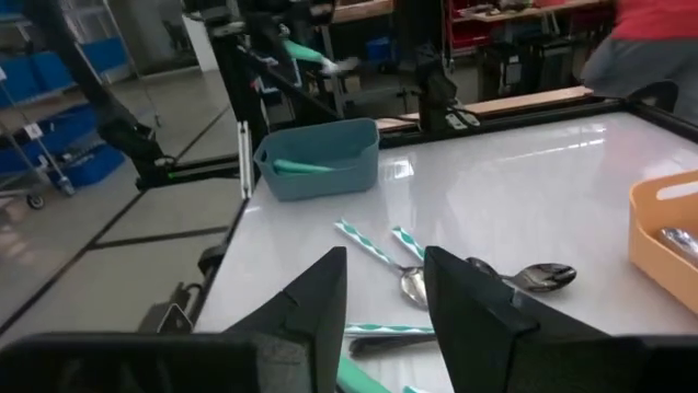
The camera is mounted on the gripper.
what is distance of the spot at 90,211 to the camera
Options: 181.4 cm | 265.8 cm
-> 265.8 cm
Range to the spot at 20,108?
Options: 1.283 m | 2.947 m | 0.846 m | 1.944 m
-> 2.947 m
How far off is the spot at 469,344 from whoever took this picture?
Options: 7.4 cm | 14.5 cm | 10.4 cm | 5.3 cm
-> 7.4 cm
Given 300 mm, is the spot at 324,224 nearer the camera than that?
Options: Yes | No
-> No
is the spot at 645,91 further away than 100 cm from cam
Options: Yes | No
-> No
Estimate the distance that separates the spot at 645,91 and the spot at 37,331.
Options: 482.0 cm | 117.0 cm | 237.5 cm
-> 237.5 cm
